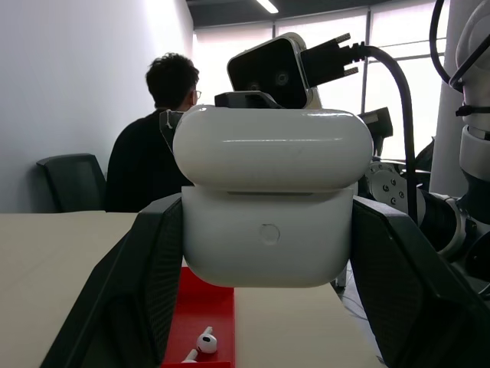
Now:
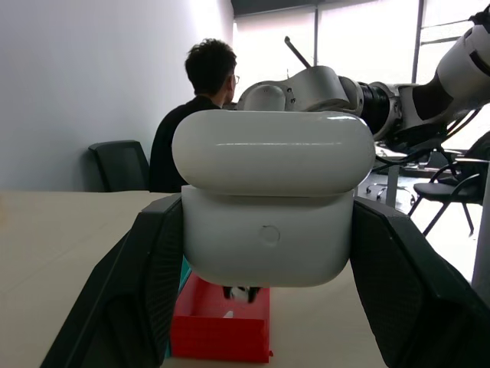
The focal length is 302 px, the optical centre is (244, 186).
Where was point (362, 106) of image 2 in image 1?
hidden
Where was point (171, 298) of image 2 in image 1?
on the gripper
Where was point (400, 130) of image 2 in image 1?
hidden
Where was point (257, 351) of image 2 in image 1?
out of view
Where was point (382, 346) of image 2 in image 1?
on the gripper
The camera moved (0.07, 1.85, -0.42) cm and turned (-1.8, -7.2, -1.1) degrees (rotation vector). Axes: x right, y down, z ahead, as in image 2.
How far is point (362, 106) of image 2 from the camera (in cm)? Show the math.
Match in image 1: hidden, so can't triangulate
Estimated depth ≈ 31.4 cm
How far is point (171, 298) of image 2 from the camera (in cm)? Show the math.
Match in image 1: it moves with the camera, so can't triangulate
Estimated depth ≈ 7.8 cm
